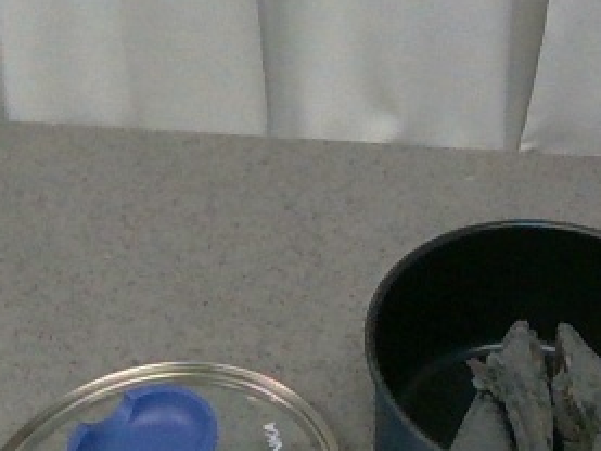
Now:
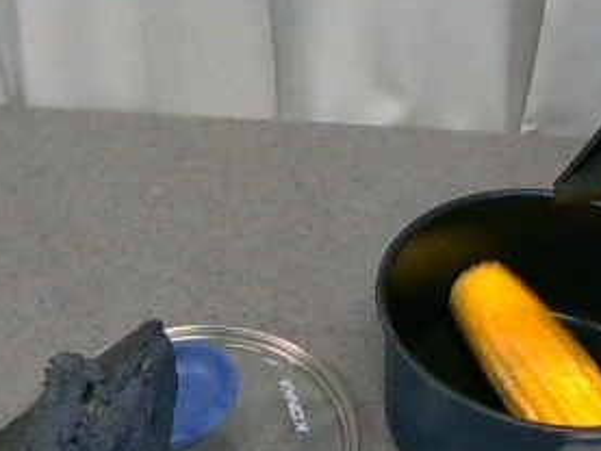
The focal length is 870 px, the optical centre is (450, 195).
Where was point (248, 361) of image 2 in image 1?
[231, 400]
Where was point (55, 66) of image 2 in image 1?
[37, 79]
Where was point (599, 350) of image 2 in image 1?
hidden
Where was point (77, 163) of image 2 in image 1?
[57, 182]
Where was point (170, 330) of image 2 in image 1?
[148, 368]
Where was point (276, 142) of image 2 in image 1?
[266, 159]
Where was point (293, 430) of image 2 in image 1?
out of view
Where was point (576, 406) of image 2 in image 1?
out of view
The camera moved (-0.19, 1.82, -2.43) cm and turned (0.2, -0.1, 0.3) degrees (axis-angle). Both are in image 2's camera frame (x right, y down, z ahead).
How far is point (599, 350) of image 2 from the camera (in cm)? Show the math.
Same point in image 1: hidden, so can't triangulate
Estimated depth ≈ 49.1 cm
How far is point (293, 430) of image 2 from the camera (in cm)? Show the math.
Same point in image 1: out of view, so can't triangulate
Estimated depth ≈ 43.6 cm
